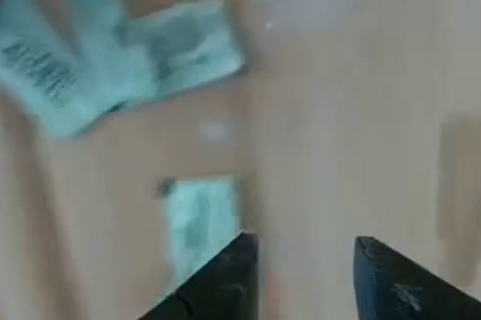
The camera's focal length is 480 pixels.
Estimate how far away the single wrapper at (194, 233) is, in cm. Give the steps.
True span ≈ 3.5 cm
Opposite edges: (167, 235), (240, 230)
Apparent span = √((240 − 167)² + (235 − 230)²) = 73 px
Depth = focal length × true span / apparent span = 480 × 3.5 / 73 = 23.0 cm
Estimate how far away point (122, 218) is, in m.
0.229
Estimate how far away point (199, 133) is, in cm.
21.5
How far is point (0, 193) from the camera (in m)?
0.227
